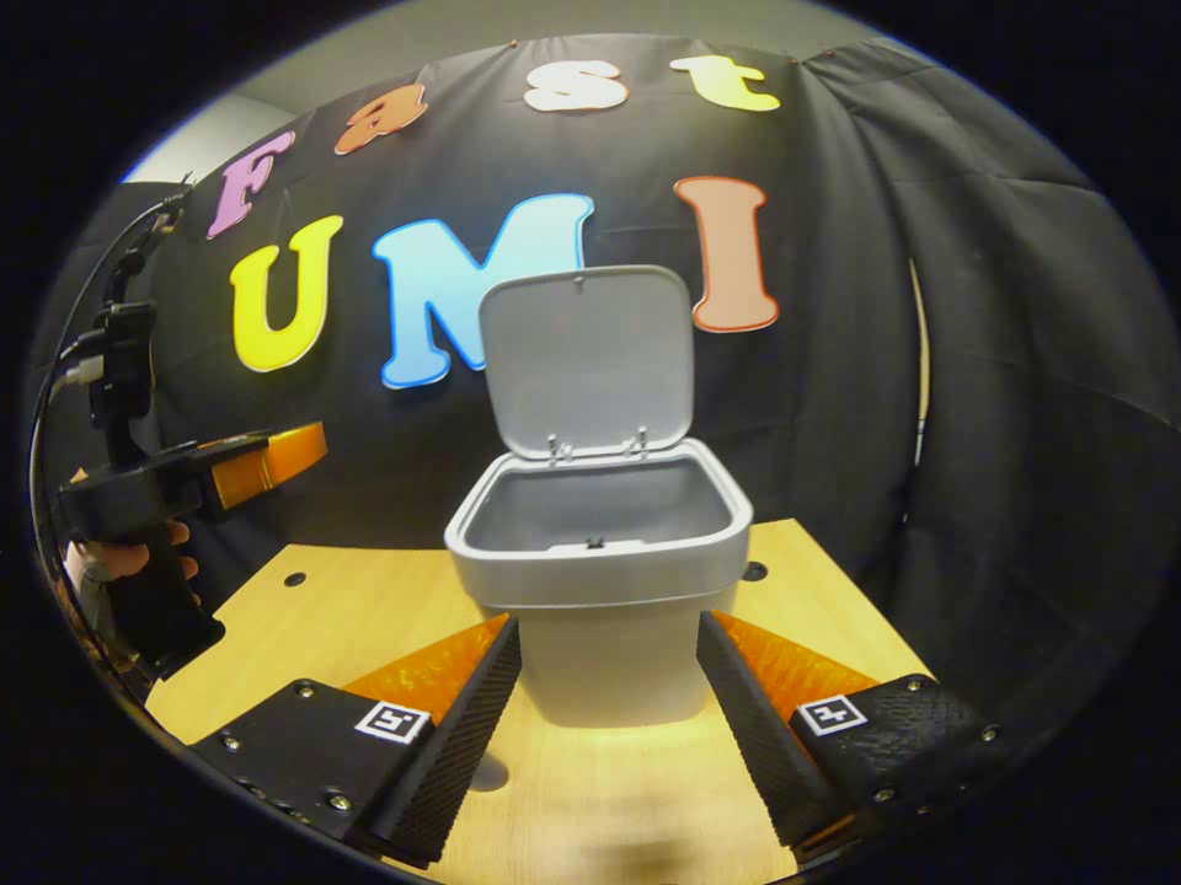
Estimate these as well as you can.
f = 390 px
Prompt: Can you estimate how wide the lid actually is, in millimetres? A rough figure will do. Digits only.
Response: 196

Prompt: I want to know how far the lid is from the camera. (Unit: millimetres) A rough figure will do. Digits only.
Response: 355

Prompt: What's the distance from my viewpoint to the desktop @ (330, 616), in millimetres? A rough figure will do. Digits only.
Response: 488

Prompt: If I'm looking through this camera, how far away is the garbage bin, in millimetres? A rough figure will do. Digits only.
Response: 230

